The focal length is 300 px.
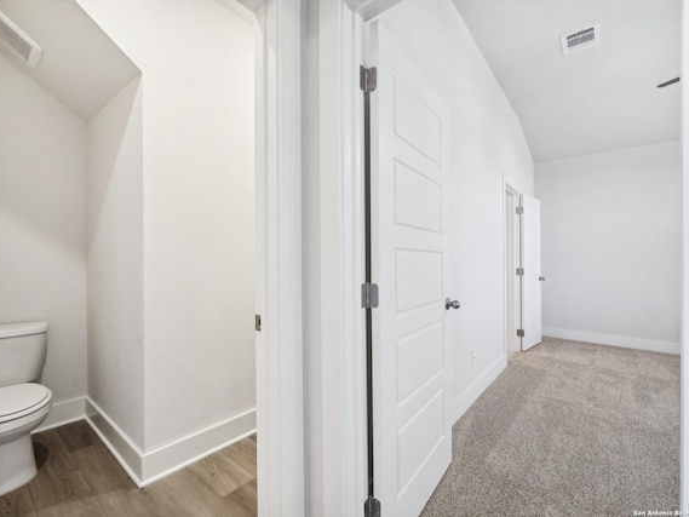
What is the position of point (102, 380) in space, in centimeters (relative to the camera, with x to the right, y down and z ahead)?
(-165, 83, 210)

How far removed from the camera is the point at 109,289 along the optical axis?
1.99 meters

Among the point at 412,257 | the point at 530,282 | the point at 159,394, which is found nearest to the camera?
the point at 412,257

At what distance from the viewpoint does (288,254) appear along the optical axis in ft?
3.71

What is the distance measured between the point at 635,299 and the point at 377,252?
473 centimetres

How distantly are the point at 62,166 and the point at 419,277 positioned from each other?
269 cm

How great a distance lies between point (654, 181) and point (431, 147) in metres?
4.28

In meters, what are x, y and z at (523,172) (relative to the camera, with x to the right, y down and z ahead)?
(2.45, -1.17, 4.12)

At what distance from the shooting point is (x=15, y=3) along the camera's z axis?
1544mm

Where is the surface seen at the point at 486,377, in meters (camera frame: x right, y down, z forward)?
(1.31, 1.09, 2.79)

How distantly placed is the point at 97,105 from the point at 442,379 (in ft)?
9.27

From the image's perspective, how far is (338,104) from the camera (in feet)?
3.54

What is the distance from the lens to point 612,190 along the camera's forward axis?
13.6 feet

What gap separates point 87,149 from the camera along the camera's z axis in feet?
7.75

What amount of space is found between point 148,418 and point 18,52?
2283mm

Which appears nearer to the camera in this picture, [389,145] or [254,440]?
[389,145]

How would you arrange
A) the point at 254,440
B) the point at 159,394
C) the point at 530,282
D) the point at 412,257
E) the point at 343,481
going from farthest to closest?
1. the point at 530,282
2. the point at 254,440
3. the point at 159,394
4. the point at 412,257
5. the point at 343,481

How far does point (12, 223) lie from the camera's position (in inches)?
82.8

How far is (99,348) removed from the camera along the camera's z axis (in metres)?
2.15

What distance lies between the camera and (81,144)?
2.36m

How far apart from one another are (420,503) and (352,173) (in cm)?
150

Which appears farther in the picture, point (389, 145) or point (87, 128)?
point (87, 128)
